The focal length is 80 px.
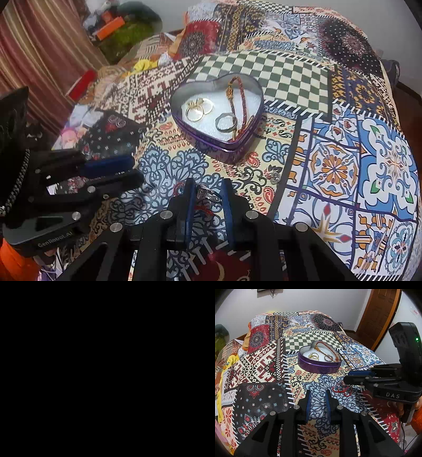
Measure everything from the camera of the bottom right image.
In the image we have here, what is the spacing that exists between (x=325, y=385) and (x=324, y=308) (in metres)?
1.574

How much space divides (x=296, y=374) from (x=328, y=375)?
0.071m

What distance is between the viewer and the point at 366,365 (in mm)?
240

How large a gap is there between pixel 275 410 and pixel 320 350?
0.572ft

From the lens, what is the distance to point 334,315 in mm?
1335

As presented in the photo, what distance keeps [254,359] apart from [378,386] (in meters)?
0.277

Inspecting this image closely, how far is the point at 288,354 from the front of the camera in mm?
203

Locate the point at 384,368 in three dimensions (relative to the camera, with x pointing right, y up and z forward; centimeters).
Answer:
(14.0, 0.8, 12.7)

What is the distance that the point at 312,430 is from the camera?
9.8 cm

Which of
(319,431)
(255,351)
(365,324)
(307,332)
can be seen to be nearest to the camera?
(319,431)

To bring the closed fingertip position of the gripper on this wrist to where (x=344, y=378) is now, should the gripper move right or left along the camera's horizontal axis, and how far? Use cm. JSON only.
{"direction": "right", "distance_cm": 4.9}

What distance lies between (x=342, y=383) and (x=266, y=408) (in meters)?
0.163

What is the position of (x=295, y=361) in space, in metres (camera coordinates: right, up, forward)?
(-0.060, 0.029, 0.195)

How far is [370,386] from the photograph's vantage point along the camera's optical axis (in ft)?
0.307

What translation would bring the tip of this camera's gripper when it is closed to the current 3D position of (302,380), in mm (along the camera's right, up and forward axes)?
(-32, 18, 22)

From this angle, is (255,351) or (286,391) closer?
(286,391)

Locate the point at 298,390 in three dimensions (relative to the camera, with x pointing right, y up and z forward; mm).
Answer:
(-38, -34, 141)

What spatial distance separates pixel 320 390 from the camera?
14.6 cm

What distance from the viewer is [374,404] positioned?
12.6cm

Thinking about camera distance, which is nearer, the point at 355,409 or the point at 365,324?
the point at 355,409

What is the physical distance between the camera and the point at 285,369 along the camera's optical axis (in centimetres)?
18.0

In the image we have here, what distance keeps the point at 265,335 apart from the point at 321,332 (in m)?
0.351

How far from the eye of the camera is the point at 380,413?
105 mm

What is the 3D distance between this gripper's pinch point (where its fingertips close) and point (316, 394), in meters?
0.011

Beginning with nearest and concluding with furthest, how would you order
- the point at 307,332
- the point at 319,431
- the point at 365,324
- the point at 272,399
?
the point at 319,431 < the point at 272,399 < the point at 307,332 < the point at 365,324

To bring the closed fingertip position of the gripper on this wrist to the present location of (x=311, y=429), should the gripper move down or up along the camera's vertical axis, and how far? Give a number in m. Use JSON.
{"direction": "down", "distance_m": 0.054}

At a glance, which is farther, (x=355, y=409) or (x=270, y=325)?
(x=270, y=325)
